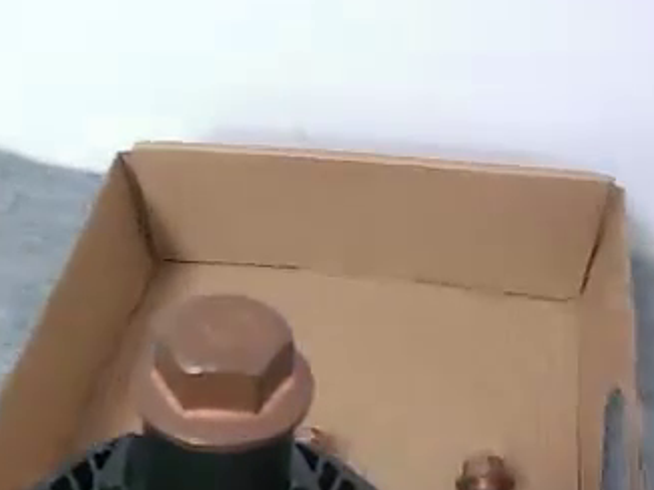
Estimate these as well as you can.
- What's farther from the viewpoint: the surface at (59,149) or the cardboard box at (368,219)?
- The surface at (59,149).
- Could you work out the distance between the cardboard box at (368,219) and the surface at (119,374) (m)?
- Around 0.120 metres.
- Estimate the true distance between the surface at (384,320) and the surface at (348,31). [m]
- Around 0.120 metres.
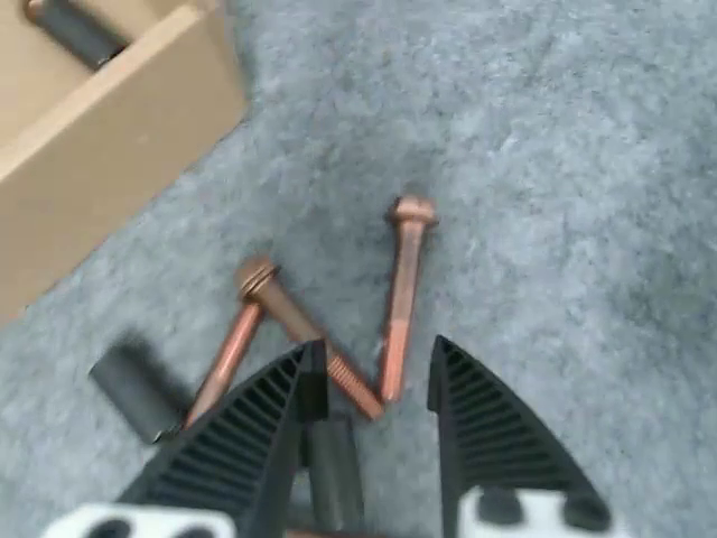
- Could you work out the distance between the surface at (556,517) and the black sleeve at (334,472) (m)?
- Around 0.118 metres.
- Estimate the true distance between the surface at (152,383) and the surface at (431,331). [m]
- Around 0.104 metres.
